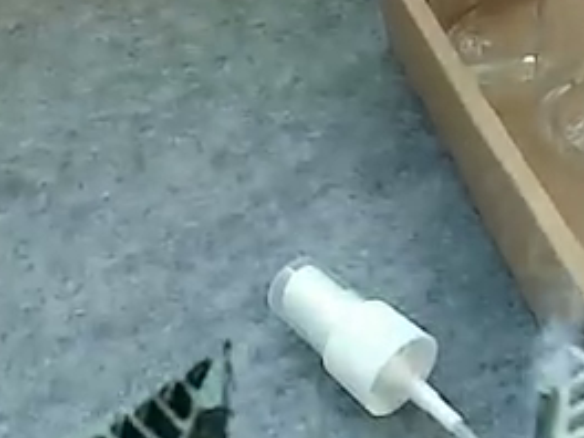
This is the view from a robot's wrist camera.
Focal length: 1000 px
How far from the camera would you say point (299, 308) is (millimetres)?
245 mm
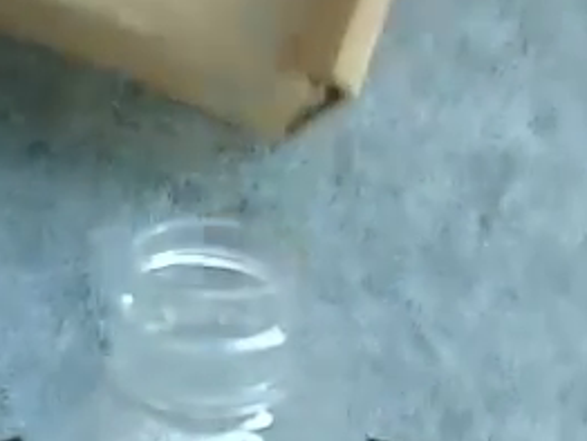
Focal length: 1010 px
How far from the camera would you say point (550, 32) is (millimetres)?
238 mm
